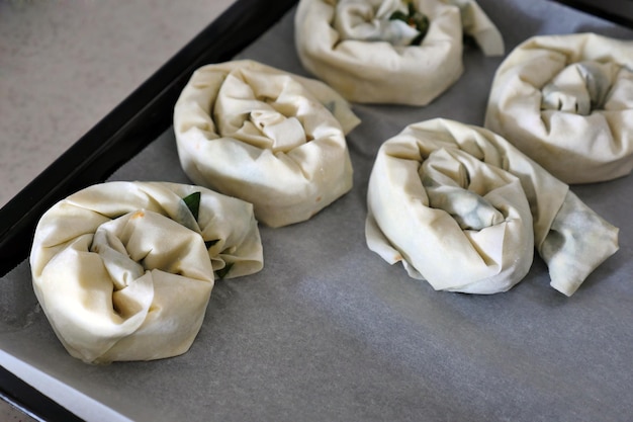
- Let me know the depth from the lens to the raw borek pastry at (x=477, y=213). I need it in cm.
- 62.3 centimetres
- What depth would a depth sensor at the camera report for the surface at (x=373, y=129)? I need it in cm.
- 71.5 centimetres
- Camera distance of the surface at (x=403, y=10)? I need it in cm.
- 73.9 centimetres
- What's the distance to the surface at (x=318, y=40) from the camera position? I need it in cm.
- 71.7 centimetres
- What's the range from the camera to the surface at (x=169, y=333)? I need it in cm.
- 58.4 centimetres
